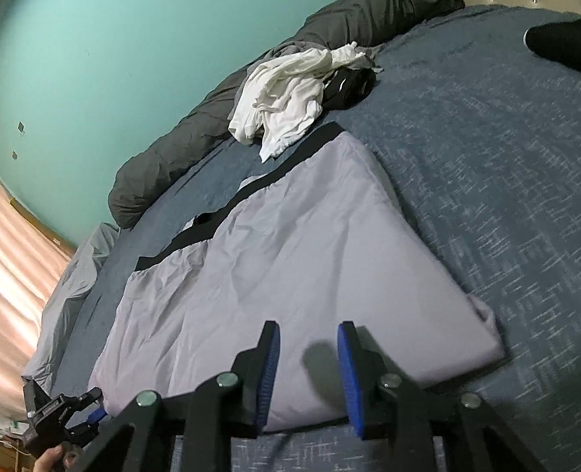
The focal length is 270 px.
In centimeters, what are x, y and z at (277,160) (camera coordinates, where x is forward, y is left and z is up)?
(46.7, 2.4, 13.6)

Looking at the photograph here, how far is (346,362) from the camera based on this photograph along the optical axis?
0.289 feet

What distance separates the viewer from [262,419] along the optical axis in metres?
0.066

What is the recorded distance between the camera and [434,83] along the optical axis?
0.316 metres

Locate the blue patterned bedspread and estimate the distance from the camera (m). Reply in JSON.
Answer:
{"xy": [527, 223], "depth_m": 0.116}

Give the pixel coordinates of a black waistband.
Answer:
(239, 197)

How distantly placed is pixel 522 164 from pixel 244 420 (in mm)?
232

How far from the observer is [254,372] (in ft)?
0.265

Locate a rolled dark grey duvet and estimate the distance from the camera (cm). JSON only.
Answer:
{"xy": [204, 136], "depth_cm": 92.0}

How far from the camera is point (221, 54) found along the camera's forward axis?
95.8 centimetres

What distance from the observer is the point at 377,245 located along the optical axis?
15.1 cm

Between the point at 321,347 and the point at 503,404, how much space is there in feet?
0.330

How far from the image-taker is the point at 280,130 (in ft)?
1.674

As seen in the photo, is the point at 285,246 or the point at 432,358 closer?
the point at 432,358

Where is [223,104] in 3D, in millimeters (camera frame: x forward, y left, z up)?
(894, 255, 497)

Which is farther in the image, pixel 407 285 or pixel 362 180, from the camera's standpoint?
pixel 362 180

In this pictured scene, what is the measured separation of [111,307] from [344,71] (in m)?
0.840

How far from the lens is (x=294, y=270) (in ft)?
0.623

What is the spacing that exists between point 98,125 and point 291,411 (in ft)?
5.409

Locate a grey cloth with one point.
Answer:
(69,276)

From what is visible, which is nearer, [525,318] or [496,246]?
[525,318]

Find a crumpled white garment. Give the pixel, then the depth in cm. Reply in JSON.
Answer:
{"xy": [287, 92], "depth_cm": 51.1}
